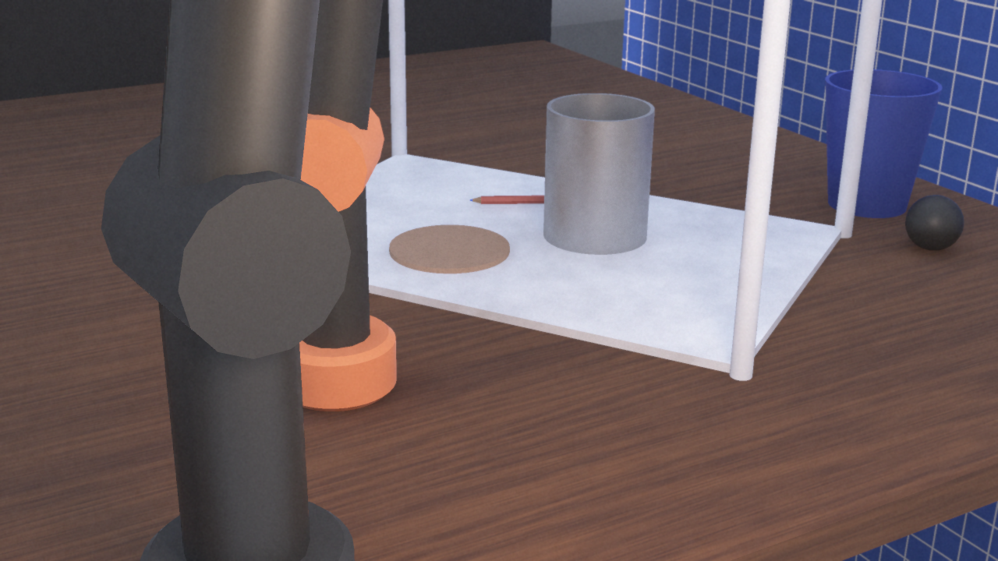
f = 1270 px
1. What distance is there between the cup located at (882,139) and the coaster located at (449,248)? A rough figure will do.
roughly 360 mm
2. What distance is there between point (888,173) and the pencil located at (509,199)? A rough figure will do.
roughly 307 mm
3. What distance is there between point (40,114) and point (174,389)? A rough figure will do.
roughly 899 mm
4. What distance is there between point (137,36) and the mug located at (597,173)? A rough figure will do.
roughly 694 mm
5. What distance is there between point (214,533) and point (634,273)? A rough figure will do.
roughly 462 mm
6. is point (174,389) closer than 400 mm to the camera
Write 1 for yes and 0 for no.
0
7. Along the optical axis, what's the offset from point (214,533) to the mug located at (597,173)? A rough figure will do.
404 mm farther.
